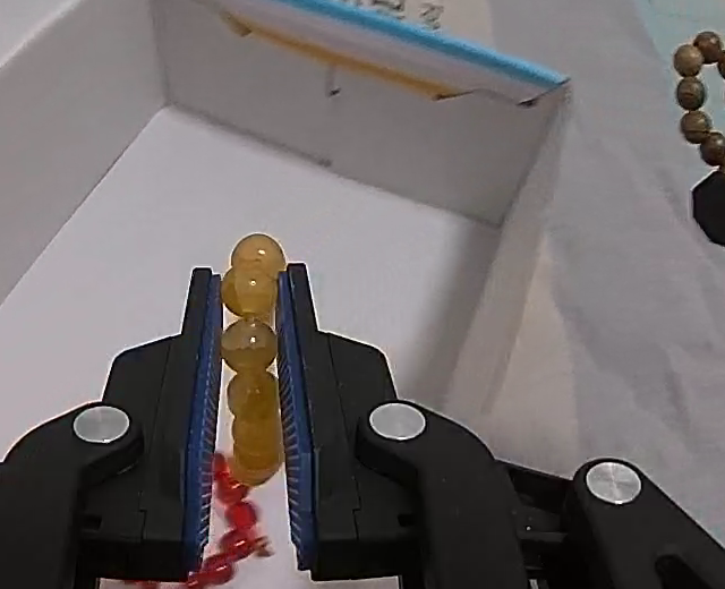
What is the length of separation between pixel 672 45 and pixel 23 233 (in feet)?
1.727

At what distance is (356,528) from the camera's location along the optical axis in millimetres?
74

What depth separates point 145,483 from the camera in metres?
0.076

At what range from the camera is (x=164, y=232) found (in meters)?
0.366

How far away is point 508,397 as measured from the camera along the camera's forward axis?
1.154 ft

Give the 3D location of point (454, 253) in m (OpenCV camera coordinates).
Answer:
(0.051, -0.022, 0.385)

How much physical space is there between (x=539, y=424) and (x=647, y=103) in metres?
0.280

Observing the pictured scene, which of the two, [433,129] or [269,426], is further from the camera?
[433,129]

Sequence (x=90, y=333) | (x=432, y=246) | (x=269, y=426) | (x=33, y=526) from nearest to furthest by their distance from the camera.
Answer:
(x=33, y=526), (x=269, y=426), (x=90, y=333), (x=432, y=246)

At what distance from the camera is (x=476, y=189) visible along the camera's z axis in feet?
1.236

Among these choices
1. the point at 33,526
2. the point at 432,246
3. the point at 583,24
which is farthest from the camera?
the point at 583,24

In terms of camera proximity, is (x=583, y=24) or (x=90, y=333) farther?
(x=583, y=24)

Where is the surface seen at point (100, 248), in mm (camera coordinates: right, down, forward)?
(-140, -22, 355)

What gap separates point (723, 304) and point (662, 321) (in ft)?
0.173

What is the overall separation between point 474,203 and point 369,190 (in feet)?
0.200

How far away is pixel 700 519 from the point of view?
332 millimetres

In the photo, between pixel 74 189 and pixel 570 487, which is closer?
pixel 570 487

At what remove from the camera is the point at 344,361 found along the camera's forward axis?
0.099 m

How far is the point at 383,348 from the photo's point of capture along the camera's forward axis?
35.2 cm

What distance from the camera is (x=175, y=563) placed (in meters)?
0.070

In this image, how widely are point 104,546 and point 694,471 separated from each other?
357mm

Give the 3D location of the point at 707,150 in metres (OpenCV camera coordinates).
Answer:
(0.086, -0.030, 0.154)
